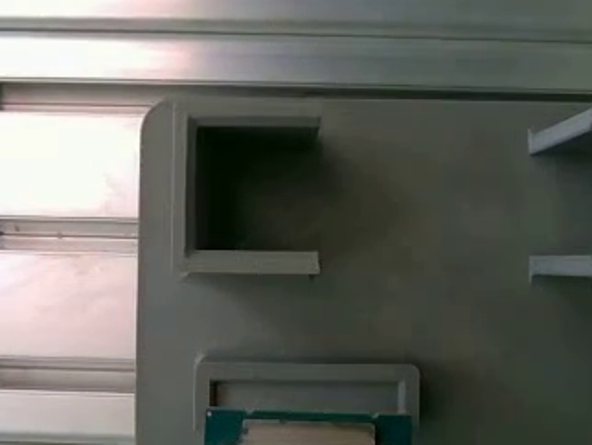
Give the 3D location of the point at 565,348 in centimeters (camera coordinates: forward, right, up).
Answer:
(20.3, 7.4, -3.5)

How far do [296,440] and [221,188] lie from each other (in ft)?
0.240

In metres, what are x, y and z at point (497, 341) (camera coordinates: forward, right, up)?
(0.202, 0.055, -0.032)

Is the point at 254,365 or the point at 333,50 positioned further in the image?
the point at 333,50

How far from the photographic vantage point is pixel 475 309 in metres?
0.202

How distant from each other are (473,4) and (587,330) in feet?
0.319

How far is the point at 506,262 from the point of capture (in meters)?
0.203

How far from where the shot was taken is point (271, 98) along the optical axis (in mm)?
210

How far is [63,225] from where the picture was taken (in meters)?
0.209

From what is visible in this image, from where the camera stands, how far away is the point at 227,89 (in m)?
0.210

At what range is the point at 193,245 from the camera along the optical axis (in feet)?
0.537

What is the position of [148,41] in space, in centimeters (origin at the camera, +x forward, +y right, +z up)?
(20.9, -4.3, 5.2)

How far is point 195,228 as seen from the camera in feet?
0.545

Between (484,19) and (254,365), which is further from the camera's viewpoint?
(484,19)

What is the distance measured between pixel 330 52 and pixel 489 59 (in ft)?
0.151

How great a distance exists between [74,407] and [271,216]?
0.078 m

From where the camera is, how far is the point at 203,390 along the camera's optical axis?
7.34 inches

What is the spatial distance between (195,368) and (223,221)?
4.0 centimetres

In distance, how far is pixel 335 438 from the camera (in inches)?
6.23
